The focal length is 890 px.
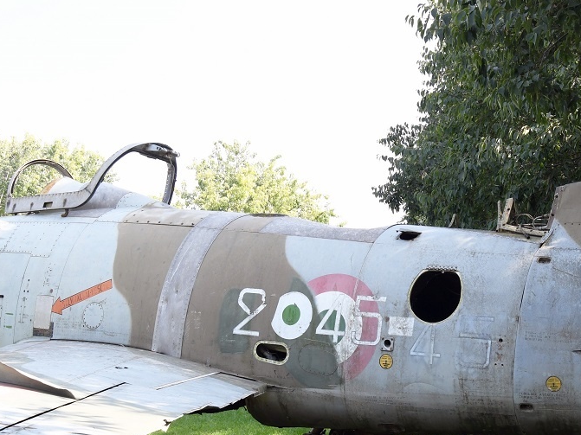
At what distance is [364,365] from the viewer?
25.2 feet

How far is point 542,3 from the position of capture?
27.7 feet

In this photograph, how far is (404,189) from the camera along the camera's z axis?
2349 cm

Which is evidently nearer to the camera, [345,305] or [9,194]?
[345,305]

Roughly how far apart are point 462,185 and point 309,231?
241 inches

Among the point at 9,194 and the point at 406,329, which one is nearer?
the point at 406,329

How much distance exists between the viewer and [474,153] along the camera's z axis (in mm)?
13789

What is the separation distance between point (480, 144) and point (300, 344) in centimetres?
614

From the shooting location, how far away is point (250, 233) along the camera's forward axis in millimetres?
8856

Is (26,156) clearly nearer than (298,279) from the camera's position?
No

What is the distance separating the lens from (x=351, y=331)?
7808 millimetres

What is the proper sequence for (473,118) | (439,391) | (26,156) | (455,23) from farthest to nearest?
(26,156)
(473,118)
(455,23)
(439,391)

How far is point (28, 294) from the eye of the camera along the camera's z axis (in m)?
9.44

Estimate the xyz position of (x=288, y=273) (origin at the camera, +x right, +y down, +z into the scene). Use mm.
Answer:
(-1, 523, 8289)

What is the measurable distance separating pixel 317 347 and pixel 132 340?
1929 mm

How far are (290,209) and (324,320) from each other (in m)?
47.3

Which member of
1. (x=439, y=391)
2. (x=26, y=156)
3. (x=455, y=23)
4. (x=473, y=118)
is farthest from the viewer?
(x=26, y=156)

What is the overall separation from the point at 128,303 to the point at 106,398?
68.6 inches

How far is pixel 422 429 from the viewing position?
7632 millimetres

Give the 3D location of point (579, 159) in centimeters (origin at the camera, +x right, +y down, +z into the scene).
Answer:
(402, -82, 1206)

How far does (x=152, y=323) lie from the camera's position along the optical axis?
8714mm

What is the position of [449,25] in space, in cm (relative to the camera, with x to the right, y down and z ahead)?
(173, -207, 963)

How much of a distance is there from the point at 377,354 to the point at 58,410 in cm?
259
